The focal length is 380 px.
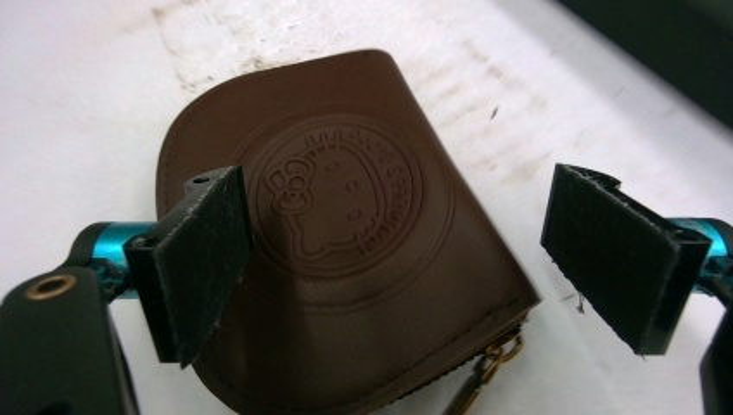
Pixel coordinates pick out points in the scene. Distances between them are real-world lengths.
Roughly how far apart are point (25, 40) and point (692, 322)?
0.296 meters

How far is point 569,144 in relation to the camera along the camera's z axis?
0.450 ft

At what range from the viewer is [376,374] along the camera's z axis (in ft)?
0.267

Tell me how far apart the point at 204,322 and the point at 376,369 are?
0.122 ft

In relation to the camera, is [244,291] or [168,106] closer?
[244,291]

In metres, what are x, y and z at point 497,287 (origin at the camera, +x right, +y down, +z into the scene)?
(0.029, 0.018, 0.082)

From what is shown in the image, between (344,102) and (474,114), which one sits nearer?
(344,102)

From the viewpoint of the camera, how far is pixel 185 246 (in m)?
0.070

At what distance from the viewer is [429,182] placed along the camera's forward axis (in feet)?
0.316

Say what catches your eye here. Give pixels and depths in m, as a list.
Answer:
- brown pouch (346,251): 0.093 m

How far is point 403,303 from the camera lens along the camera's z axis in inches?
3.31

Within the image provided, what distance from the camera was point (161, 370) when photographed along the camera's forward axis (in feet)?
0.354

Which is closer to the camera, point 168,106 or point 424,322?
point 424,322

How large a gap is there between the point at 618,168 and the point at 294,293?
11.8cm

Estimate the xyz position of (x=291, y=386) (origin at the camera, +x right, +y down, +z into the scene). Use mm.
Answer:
(-17, 41, 85)

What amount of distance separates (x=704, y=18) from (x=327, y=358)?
162mm

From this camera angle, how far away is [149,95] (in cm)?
16.2

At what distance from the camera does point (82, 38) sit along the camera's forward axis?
0.601 feet
